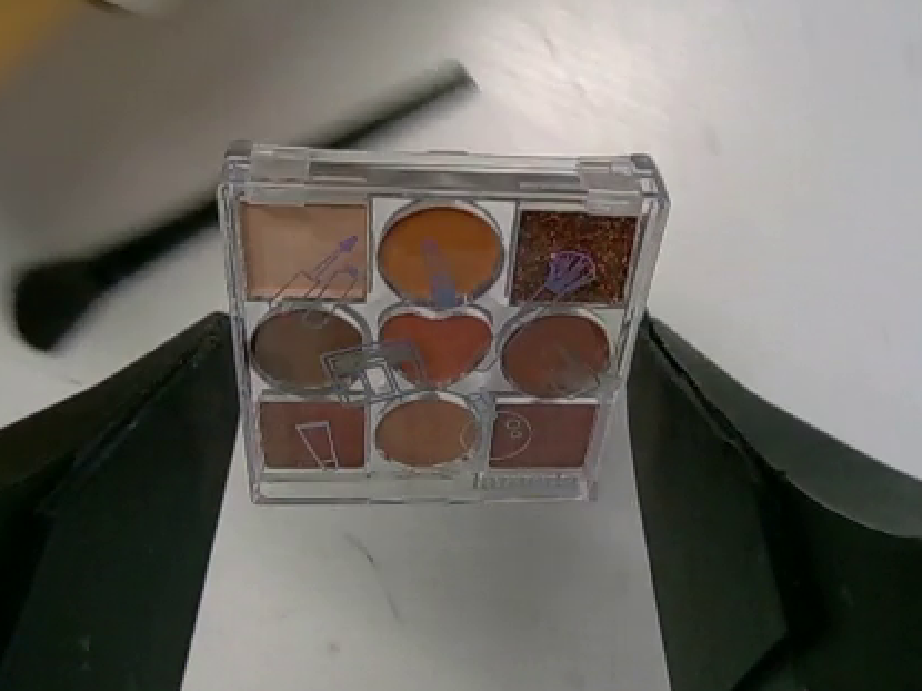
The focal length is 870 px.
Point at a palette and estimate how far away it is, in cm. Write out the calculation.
Position in the image: (436, 305)
Opposite edges: (234, 323), (636, 323)
Size in the image = 636 − 234 = 402 px
Real size ≈ 6.8 cm
Depth = focal length × real size ÷ size in the image = 870 × 6.8 ÷ 402 = 14.7 cm
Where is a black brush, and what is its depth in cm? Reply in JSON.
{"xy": [56, 292], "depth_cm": 30.5}
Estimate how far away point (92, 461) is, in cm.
8.7
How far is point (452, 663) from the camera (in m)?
0.30
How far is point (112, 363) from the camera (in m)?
0.31
